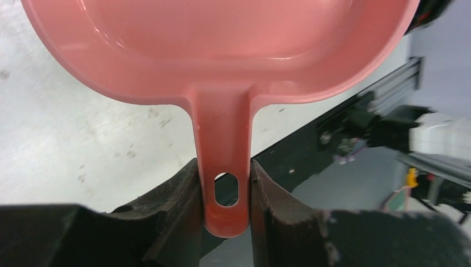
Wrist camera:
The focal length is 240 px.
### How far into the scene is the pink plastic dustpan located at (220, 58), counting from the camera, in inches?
4.5 inches.

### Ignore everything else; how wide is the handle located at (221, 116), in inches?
0.9 inches.

